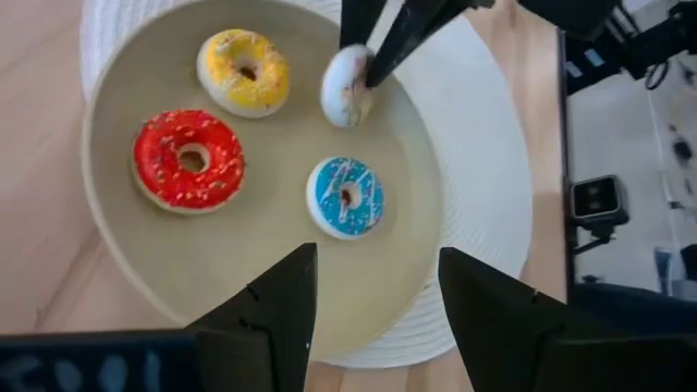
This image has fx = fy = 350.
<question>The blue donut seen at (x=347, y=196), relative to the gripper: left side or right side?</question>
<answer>Left.</answer>
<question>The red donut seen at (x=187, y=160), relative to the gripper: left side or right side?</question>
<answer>Left.</answer>
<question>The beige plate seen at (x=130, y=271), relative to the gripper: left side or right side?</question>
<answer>Left.</answer>
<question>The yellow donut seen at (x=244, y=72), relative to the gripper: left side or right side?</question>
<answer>Left.</answer>
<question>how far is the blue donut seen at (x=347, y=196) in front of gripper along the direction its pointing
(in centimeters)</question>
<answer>10.1 cm.</answer>
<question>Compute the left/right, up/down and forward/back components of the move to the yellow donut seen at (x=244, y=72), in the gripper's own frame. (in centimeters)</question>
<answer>Left: 6.9 cm, up: 5.6 cm, forward: 10.9 cm.</answer>
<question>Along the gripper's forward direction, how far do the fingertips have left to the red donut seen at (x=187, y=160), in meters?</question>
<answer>0.061 m.</answer>
